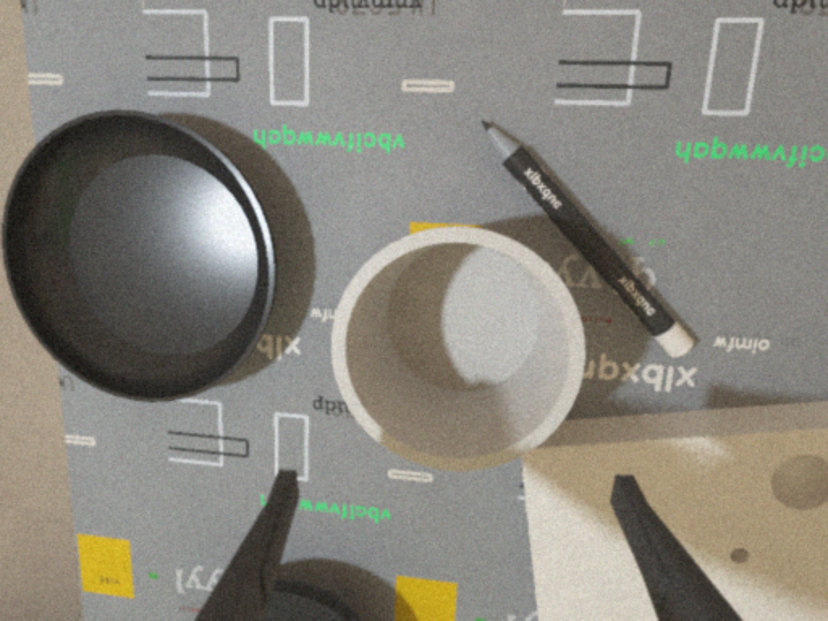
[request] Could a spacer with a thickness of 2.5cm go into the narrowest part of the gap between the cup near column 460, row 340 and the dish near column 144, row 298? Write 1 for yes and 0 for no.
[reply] 1
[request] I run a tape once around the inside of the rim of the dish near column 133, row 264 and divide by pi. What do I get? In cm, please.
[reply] 12.0
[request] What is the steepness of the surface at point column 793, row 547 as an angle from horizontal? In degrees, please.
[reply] 0
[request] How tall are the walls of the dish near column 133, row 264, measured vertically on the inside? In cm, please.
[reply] 2.0
